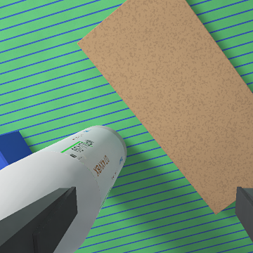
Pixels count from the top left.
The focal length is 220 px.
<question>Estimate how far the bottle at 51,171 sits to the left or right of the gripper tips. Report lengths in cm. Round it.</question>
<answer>left by 6 cm</answer>
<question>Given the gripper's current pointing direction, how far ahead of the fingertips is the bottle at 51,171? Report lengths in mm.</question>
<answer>about 18 mm</answer>
